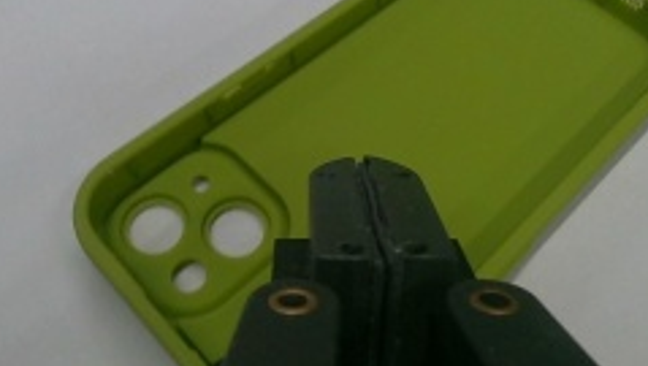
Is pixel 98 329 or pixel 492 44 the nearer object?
pixel 98 329

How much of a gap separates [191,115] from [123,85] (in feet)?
0.085

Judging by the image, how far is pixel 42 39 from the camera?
6.07 inches

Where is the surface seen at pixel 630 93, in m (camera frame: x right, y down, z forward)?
(0.079, -0.023, 0.155)

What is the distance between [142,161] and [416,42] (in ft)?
0.258

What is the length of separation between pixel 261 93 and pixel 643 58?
103 mm

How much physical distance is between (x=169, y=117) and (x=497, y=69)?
86 mm

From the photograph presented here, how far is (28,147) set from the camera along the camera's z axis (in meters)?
0.138

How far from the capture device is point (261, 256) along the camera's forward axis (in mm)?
127

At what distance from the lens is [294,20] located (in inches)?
6.37

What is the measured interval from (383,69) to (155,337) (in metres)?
0.087

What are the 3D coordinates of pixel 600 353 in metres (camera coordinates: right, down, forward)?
(0.057, 0.035, 0.124)

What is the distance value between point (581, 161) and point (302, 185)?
67 mm

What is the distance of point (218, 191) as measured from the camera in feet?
0.440

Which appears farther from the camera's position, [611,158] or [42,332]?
[611,158]

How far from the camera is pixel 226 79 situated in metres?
0.142

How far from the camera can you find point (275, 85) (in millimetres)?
149

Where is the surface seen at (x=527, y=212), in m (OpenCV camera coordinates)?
(0.046, 0.007, 0.136)

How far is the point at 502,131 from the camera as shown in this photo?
14.7 centimetres

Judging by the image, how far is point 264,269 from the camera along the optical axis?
0.126 meters
